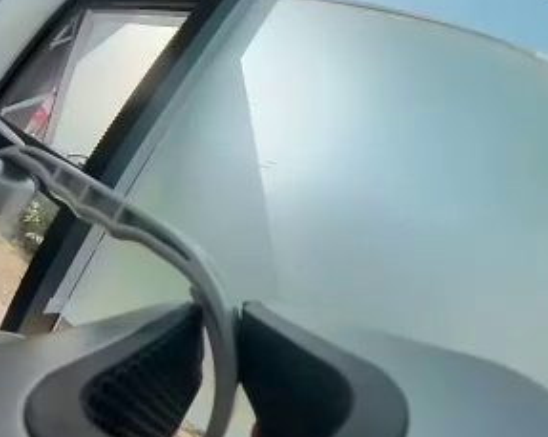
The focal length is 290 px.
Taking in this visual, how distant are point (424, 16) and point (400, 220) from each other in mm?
672

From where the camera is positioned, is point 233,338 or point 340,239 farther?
point 340,239

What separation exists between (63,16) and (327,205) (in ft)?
4.976

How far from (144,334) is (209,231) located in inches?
23.81

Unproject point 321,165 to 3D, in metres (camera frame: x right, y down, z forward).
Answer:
(0.114, -0.124, 0.672)

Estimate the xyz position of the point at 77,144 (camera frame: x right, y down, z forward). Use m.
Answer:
(-0.817, -0.290, 0.998)

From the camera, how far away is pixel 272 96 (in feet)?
2.432

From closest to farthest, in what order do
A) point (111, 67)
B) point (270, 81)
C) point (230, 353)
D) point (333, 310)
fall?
point (230, 353)
point (333, 310)
point (270, 81)
point (111, 67)

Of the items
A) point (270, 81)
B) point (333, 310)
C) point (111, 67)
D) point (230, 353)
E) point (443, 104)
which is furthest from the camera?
point (111, 67)

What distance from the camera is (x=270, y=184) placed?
0.680 meters

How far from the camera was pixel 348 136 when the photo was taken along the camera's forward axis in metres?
0.680

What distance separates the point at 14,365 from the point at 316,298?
589mm

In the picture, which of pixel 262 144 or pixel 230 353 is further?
pixel 262 144

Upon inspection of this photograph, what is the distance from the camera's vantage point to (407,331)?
56.4 cm

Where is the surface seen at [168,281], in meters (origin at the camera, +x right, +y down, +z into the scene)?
(-0.244, 0.155, 0.656)

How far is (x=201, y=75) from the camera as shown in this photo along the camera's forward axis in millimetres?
802

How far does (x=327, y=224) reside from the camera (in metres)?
0.638

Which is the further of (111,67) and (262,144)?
(111,67)

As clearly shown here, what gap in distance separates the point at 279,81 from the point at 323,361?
796 millimetres

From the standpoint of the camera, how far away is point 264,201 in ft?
2.206

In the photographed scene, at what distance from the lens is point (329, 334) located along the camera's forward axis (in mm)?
84

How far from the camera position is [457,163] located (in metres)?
0.622

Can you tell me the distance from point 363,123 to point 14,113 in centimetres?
148.2
